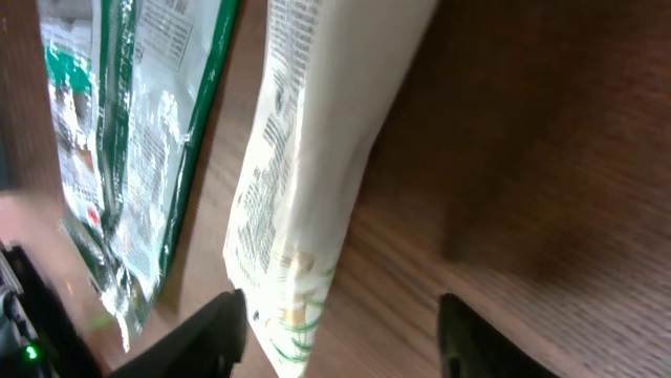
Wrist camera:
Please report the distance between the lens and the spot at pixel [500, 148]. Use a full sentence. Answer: In this image, the depth of the spot at pixel [500, 148] is roughly 3.8 inches.
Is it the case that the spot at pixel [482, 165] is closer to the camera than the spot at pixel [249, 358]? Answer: Yes.
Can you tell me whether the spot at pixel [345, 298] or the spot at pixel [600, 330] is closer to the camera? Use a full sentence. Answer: Of the spot at pixel [345, 298] and the spot at pixel [600, 330], the shallower in depth is the spot at pixel [600, 330].
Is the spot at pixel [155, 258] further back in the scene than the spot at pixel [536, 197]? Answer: Yes.
